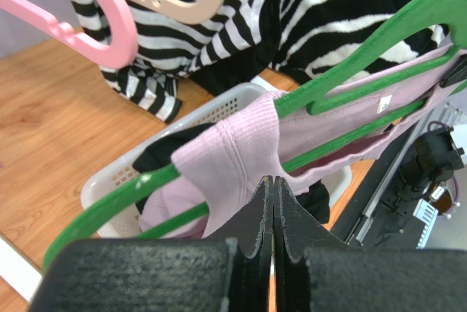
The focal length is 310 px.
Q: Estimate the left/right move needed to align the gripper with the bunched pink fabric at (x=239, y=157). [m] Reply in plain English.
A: Looks like 0.016 m to the left.
